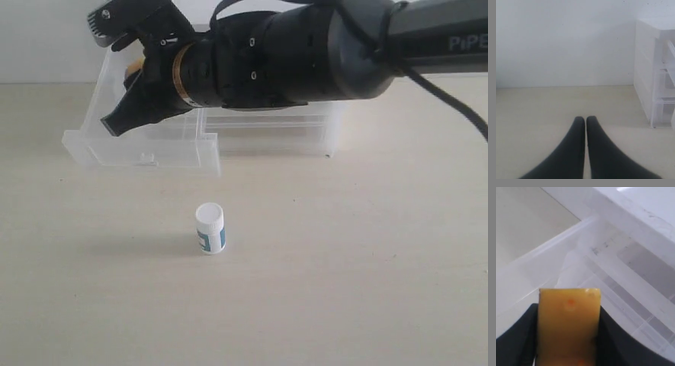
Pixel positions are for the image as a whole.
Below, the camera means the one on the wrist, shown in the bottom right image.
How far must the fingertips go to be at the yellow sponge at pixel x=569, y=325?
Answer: 0.019 m.
